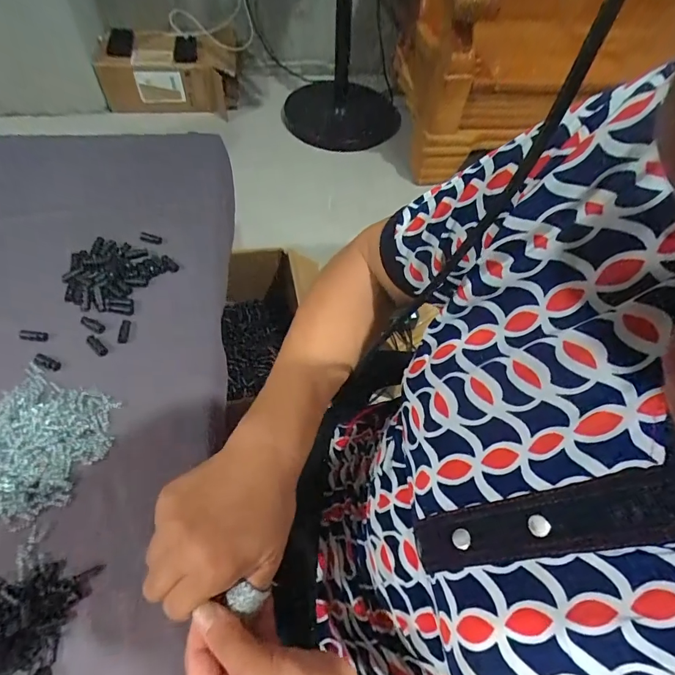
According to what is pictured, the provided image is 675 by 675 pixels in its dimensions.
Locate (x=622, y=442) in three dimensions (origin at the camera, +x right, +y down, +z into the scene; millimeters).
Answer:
(129, 47, 189)

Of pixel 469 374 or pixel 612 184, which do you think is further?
pixel 469 374

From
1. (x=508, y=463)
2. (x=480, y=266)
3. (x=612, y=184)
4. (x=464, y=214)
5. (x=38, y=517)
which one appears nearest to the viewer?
(x=612, y=184)

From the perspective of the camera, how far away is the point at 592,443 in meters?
0.198

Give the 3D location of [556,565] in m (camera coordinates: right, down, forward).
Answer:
(0.104, 0.108, 0.199)

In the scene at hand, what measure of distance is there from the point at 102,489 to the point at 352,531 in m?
0.214

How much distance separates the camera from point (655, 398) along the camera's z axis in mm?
180

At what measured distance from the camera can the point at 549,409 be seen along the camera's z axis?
22.2 cm

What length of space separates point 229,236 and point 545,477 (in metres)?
0.572

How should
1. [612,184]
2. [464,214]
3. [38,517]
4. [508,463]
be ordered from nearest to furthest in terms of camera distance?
[612,184] → [508,463] → [464,214] → [38,517]

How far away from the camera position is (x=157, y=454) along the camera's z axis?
0.373 metres

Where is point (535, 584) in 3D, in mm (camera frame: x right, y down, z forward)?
(96, 119, 203)

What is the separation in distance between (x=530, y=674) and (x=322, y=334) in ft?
0.824

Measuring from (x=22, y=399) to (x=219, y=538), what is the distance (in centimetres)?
24.9

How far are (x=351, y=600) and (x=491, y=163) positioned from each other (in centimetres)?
35.4

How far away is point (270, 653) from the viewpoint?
0.238 meters

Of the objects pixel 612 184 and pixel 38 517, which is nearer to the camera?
pixel 612 184

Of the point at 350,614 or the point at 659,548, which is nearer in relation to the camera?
the point at 659,548

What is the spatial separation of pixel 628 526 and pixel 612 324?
8.9 centimetres

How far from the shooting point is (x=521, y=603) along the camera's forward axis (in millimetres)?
202

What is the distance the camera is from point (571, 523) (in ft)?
0.648

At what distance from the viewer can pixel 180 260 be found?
50.2 cm

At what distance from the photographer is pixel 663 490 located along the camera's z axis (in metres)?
0.170
